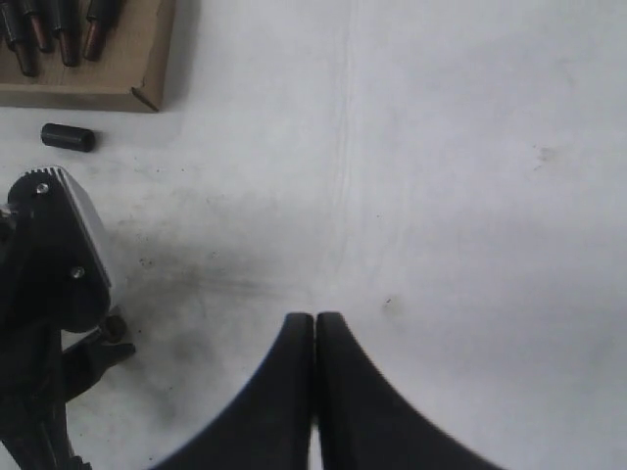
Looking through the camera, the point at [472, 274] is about thirty-three centimetres away.
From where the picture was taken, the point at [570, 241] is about thirty-two centimetres away.
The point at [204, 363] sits thirty-three centimetres from the camera.
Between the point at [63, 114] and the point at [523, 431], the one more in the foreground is the point at [523, 431].
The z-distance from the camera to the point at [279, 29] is thirty-eight centimetres.
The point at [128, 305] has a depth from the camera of thirty-five centimetres.
